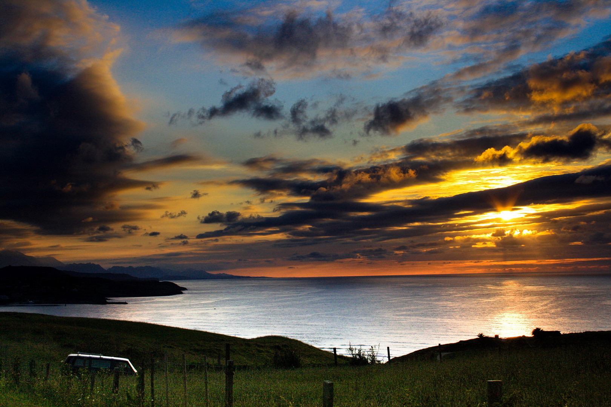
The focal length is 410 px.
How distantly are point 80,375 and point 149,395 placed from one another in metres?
6.06

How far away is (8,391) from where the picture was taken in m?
16.5

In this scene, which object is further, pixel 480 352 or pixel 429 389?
pixel 480 352

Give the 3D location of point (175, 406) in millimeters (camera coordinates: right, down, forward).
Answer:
(-4387, 6824, 13672)

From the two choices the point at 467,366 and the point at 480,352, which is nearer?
the point at 467,366

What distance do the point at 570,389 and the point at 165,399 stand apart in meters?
14.4

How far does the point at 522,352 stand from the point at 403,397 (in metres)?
20.3

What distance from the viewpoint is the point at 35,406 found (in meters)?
13.7

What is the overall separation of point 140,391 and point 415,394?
9742mm

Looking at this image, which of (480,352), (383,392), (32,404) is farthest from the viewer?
(480,352)

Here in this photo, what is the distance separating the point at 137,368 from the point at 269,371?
11.0 m

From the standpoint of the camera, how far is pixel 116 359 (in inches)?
841

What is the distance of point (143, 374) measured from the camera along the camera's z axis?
13.6 m

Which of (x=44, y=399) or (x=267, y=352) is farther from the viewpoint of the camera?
(x=267, y=352)

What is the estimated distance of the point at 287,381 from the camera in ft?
74.3

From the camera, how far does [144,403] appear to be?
44.4 feet

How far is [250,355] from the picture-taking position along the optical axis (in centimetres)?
4700

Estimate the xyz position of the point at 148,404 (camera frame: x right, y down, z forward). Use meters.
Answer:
(-5.27, 6.77, 13.66)

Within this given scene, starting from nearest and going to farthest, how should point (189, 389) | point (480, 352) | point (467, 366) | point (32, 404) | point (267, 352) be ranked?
point (32, 404) < point (189, 389) < point (467, 366) < point (480, 352) < point (267, 352)

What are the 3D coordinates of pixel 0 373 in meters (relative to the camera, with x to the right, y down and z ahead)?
(-15.07, 8.41, 20.09)

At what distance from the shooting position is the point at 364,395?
52.9 feet

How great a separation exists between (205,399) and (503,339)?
136 feet

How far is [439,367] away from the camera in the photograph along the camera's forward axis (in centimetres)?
2442
